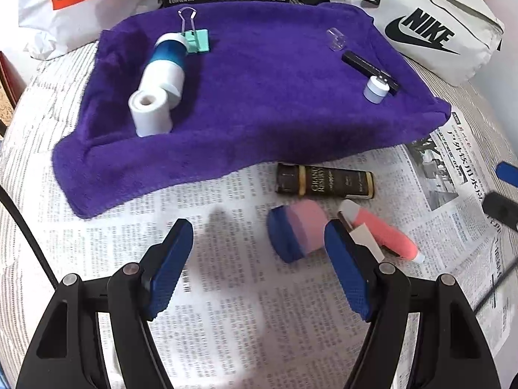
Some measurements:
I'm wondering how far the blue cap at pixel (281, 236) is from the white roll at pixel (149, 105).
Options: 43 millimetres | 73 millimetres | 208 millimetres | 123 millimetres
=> 123 millimetres
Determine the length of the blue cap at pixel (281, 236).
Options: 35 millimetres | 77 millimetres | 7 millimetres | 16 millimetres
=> 35 millimetres
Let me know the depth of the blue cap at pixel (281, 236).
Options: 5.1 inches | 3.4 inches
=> 5.1 inches
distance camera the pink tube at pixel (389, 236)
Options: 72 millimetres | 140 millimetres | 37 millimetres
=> 140 millimetres
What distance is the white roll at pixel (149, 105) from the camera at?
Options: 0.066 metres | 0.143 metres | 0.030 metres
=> 0.143 metres
